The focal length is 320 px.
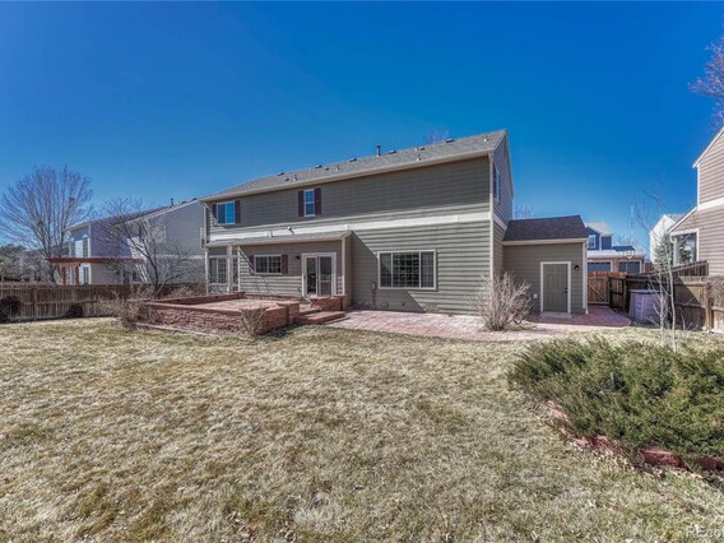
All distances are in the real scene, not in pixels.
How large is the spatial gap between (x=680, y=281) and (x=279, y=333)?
1224cm

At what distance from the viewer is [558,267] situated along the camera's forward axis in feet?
39.6

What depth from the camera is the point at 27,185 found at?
22570 mm

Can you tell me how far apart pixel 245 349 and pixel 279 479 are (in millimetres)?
4959

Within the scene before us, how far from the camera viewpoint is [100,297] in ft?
46.7

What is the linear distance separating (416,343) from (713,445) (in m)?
5.25

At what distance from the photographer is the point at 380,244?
13283 millimetres

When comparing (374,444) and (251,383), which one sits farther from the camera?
(251,383)

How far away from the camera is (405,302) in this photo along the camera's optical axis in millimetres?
12719

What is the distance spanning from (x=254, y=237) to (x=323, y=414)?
14097mm

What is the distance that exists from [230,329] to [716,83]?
12.5 m

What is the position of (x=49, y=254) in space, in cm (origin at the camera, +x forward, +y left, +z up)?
(2390, 2350, 131)

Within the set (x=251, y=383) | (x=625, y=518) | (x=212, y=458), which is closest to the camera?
(x=625, y=518)

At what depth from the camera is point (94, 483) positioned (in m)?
2.74

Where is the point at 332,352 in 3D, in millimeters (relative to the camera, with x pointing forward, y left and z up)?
(6866, 644, -1733)

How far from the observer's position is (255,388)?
4.92m

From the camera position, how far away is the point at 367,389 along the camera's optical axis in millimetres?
4787

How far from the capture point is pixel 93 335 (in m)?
9.23

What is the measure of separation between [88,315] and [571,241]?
65.2 ft

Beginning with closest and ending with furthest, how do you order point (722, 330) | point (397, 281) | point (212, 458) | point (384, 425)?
point (212, 458)
point (384, 425)
point (722, 330)
point (397, 281)

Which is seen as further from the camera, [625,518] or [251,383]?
[251,383]

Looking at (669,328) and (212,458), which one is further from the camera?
(669,328)

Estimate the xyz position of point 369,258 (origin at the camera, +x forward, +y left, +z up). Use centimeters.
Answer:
(1352, -30, 58)
